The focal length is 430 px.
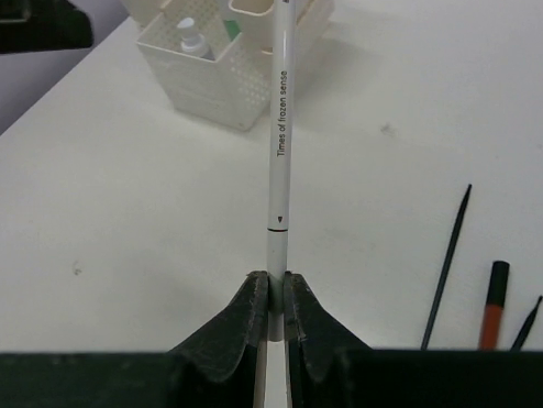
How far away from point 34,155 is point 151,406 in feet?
2.02

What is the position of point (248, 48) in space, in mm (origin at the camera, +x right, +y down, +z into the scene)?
(-22, -153, 435)

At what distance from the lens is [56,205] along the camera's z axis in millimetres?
510

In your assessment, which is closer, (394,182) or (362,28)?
(394,182)

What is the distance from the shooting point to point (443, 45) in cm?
49.6

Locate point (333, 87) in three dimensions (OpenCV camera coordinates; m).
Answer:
(0.072, -0.133, 0.502)

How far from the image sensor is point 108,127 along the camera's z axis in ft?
1.85

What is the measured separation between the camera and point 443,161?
0.41 meters

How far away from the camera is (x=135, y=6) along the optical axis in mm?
475

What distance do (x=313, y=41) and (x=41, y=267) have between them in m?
0.39

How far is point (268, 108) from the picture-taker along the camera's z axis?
507 mm

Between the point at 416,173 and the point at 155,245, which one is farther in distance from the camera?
the point at 155,245

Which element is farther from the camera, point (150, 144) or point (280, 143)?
point (150, 144)

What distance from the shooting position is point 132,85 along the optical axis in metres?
0.60

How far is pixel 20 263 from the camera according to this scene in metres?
0.47

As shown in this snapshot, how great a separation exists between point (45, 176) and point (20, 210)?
0.05 m

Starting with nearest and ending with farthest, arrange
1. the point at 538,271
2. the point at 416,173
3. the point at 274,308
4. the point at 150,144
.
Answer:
the point at 274,308 < the point at 538,271 < the point at 416,173 < the point at 150,144

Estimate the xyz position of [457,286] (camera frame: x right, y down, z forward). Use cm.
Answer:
(15.1, 6.7, 34.7)

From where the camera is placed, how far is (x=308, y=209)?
42.1cm

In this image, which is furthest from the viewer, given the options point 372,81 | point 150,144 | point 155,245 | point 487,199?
point 150,144

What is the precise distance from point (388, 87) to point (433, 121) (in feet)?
0.23

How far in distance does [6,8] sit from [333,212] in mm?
337

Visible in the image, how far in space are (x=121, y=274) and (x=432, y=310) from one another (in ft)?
0.97
